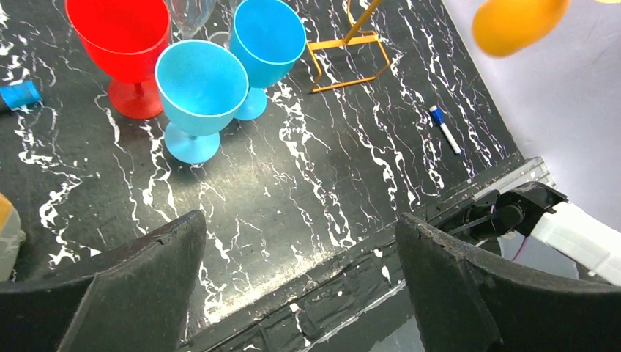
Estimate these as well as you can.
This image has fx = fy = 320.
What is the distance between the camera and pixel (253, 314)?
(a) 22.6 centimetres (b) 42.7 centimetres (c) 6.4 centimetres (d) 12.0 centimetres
b
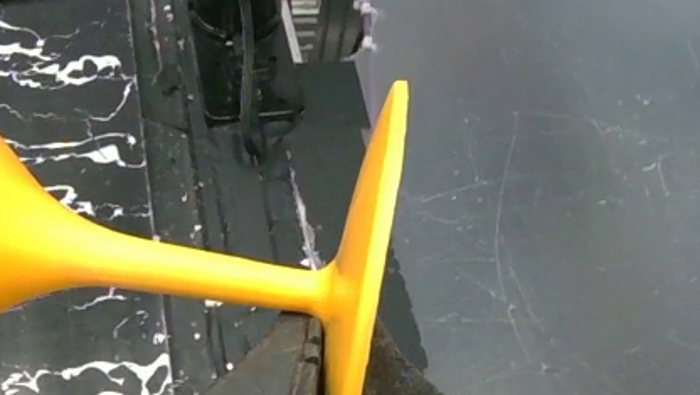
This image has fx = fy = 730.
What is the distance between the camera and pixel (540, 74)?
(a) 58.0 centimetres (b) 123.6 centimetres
a
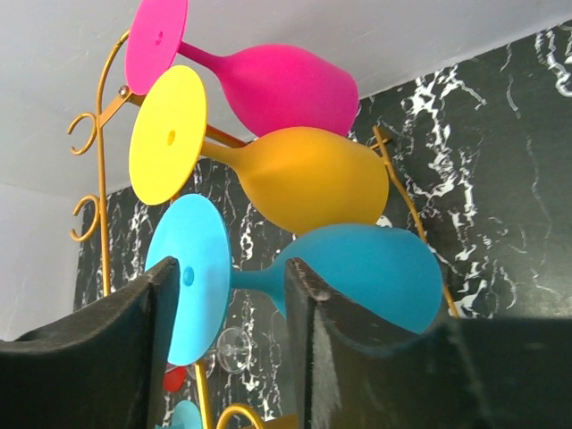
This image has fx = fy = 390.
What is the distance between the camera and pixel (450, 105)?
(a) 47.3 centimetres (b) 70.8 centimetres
a
